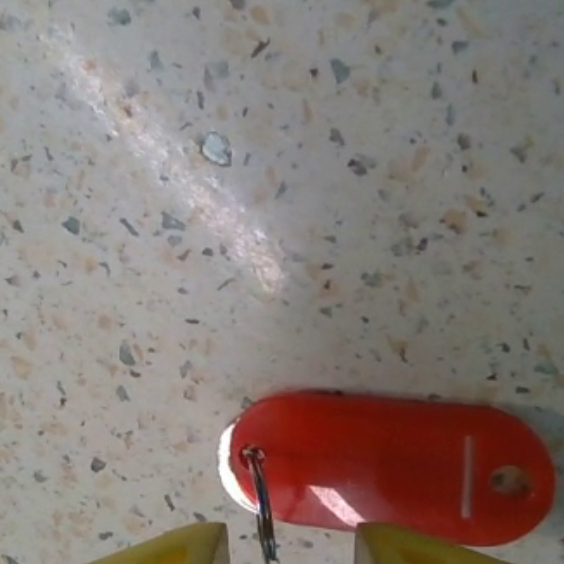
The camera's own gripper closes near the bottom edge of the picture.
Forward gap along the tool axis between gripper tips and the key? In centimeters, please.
1.3 centimetres.
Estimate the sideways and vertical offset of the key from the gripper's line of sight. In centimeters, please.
1.5 centimetres right, 0.5 centimetres up.
